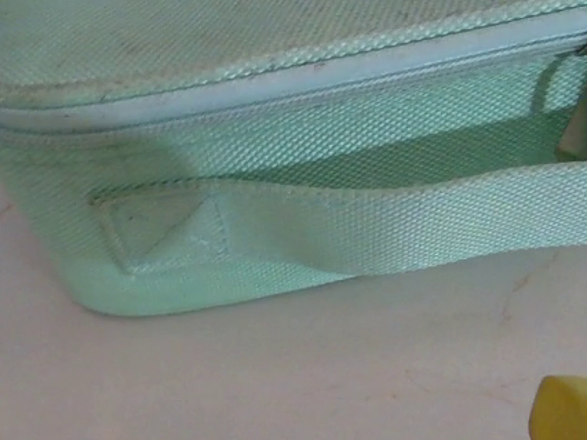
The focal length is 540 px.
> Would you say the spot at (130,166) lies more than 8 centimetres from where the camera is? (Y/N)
Y.
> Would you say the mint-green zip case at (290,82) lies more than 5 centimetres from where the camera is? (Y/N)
Y.
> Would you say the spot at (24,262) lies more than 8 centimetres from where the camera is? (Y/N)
Y.
